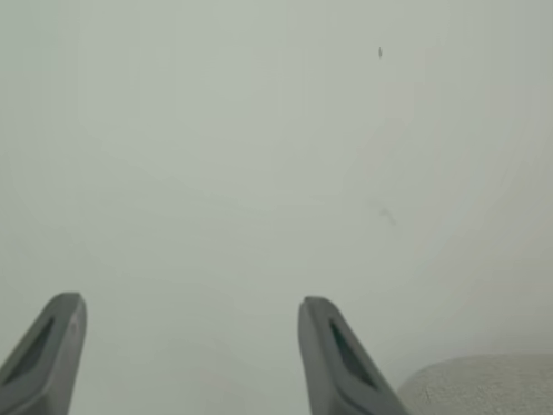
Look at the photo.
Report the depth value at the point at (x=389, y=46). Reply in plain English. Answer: 57.0 cm from the camera.
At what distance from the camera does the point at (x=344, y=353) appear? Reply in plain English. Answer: Maybe 9.2 cm.
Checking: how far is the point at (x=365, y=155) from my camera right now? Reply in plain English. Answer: Its depth is about 59.5 cm.
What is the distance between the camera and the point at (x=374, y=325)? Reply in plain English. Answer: Around 64.1 cm.
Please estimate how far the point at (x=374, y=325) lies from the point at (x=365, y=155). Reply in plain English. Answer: It's about 19.9 cm.
